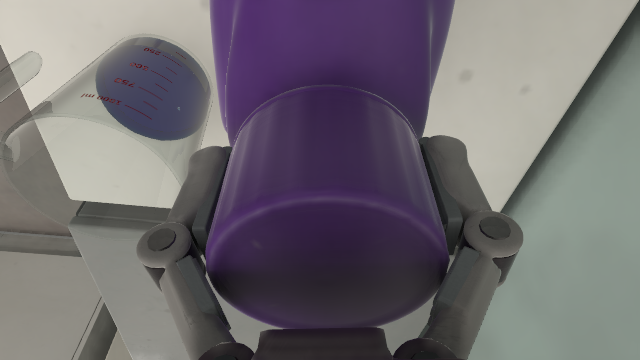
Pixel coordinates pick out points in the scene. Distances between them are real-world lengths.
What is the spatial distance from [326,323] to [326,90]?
0.204 feet

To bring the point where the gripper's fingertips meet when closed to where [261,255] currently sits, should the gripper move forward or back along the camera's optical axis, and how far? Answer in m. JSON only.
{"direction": "back", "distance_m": 0.037}

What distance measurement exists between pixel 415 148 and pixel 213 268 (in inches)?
2.27

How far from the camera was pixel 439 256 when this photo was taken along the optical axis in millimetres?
83

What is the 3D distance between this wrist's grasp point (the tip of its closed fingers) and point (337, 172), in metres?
0.05

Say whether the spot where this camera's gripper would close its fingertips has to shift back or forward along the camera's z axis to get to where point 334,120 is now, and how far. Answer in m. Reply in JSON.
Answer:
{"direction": "back", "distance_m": 0.033}

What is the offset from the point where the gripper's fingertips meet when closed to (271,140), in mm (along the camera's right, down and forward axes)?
(-13, -6, -33)

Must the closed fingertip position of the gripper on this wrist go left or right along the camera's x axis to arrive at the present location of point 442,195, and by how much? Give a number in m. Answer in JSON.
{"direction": "right", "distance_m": 0.030}

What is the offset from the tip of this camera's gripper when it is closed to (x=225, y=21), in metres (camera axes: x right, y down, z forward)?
(-0.033, -0.049, 0.006)

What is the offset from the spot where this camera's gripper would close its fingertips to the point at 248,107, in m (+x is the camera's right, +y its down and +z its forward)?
(-0.023, -0.019, -0.005)

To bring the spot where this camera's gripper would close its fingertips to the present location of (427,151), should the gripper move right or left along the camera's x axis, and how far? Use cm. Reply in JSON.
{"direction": "right", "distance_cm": 2.9}

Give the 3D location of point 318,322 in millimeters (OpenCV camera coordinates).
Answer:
(0, 39, 104)

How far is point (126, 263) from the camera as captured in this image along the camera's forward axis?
1.888 feet

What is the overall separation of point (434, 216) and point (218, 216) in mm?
46

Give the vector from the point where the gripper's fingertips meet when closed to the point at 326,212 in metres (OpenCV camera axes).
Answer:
(-0.001, 0.009, -0.046)

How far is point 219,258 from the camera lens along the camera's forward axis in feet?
0.28

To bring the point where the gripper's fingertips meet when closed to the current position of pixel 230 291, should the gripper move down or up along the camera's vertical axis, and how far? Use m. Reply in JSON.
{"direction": "down", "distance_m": 0.030}

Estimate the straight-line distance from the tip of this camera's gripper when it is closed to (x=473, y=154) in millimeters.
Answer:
355

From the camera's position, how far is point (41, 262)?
169.0 cm

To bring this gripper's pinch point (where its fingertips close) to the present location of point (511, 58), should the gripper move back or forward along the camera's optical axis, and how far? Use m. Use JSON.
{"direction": "forward", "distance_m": 0.234}
